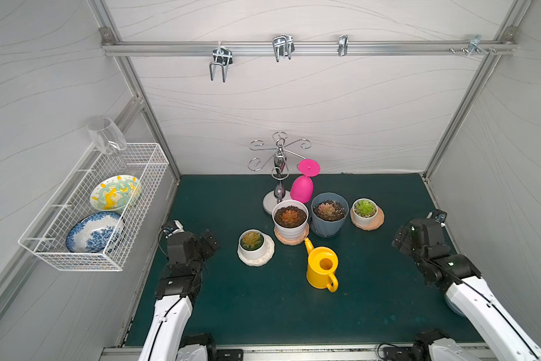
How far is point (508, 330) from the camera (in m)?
0.45
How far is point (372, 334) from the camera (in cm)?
80.5
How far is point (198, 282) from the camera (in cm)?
61.5
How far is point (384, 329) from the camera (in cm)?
82.1
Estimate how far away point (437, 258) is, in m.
0.60
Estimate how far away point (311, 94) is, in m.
0.96
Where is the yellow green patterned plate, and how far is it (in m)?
(117, 192), 0.724 m
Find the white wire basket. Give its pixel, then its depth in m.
(90, 224), 0.633 m
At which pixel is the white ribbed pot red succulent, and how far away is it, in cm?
(290, 216), 95.8 cm
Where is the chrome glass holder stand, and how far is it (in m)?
(280, 171), 0.952 m
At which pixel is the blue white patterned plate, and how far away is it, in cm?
(93, 232), 63.9 cm
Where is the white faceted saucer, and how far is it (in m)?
(269, 252), 0.981 m
